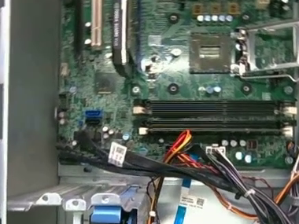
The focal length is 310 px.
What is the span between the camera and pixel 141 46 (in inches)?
13.19

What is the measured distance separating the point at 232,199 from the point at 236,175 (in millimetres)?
74

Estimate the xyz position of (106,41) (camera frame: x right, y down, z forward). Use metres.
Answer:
(-0.045, -0.073, 0.336)

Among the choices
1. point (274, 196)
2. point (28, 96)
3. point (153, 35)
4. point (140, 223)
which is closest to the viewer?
point (140, 223)

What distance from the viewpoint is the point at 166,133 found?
12.33 inches

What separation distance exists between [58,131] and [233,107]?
0.181 metres

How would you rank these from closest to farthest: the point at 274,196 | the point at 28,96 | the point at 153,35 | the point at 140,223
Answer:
1. the point at 140,223
2. the point at 28,96
3. the point at 274,196
4. the point at 153,35

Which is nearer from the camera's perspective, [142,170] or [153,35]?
[142,170]

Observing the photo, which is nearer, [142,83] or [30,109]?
[30,109]

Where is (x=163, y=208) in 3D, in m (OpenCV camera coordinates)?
(0.015, 0.102, 0.322)

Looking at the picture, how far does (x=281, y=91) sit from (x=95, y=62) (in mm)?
194

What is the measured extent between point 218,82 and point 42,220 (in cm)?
22.0

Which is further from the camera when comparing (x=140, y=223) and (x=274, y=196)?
(x=274, y=196)

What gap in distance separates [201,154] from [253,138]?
0.072 metres

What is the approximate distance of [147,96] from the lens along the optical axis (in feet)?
1.073

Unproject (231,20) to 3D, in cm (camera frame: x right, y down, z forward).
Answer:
(8.4, -9.3, 32.8)

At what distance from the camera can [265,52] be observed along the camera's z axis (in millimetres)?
327

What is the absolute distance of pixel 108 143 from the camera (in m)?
0.318

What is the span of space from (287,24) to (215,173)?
165 mm

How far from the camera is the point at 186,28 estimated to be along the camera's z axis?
1.100 feet

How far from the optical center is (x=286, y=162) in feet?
1.022

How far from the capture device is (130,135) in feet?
1.055

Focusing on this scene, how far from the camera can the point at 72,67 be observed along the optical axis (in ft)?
1.100
